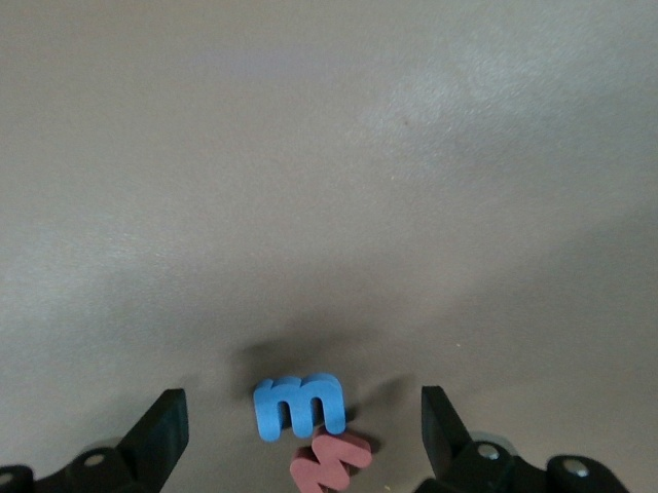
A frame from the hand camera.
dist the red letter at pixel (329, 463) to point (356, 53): 16.8 cm.
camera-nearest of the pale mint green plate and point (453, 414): Not in view.
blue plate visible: No.
